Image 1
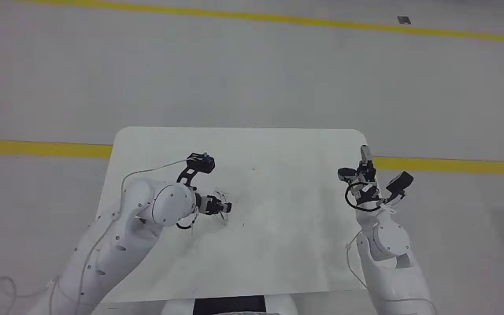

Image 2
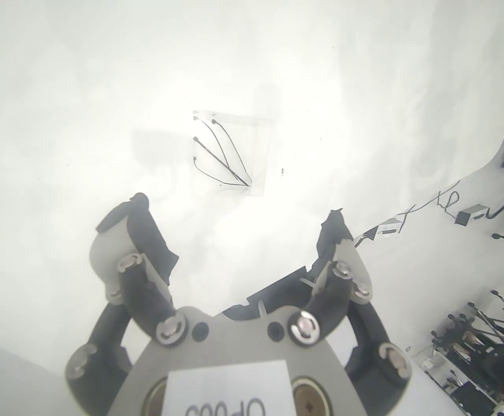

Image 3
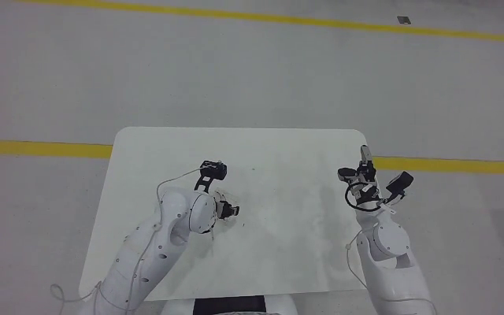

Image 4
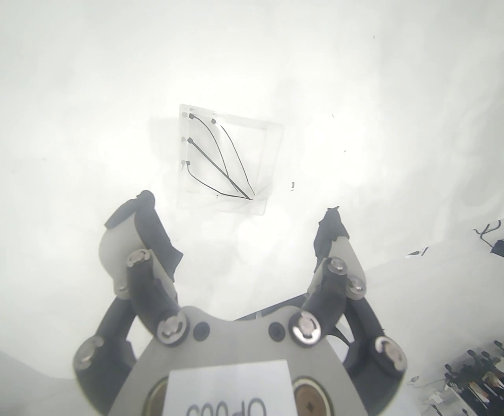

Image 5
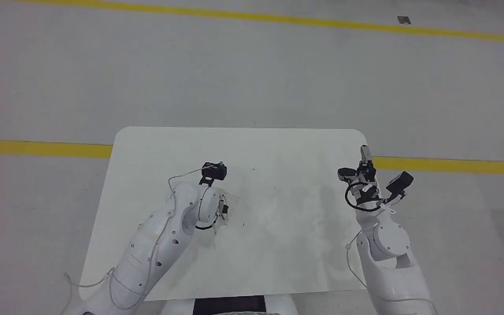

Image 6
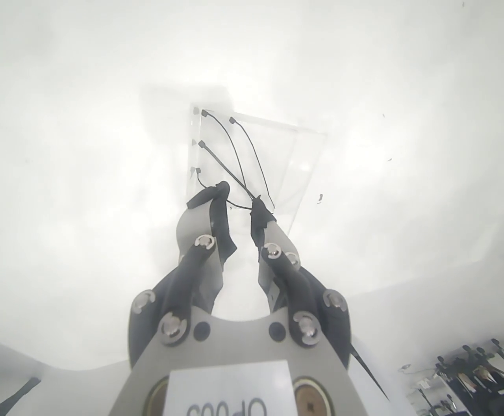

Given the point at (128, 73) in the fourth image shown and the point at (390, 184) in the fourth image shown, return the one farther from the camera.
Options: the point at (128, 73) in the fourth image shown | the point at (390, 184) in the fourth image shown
the point at (390, 184) in the fourth image shown
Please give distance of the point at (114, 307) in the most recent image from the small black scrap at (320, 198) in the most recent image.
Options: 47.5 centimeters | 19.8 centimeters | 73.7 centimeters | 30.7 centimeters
30.7 centimeters
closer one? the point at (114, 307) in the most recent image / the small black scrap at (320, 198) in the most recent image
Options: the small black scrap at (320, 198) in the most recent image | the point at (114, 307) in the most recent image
the small black scrap at (320, 198) in the most recent image
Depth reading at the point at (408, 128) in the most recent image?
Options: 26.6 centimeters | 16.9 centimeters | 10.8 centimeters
16.9 centimeters
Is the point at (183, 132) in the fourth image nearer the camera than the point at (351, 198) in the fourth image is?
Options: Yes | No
Yes
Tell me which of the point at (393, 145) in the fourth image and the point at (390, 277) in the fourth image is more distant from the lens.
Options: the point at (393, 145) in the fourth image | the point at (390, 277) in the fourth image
the point at (390, 277) in the fourth image
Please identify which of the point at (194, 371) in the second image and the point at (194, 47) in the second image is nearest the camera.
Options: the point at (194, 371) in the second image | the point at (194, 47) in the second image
the point at (194, 371) in the second image
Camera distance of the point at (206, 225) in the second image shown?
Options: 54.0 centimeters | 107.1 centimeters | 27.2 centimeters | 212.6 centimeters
27.2 centimeters
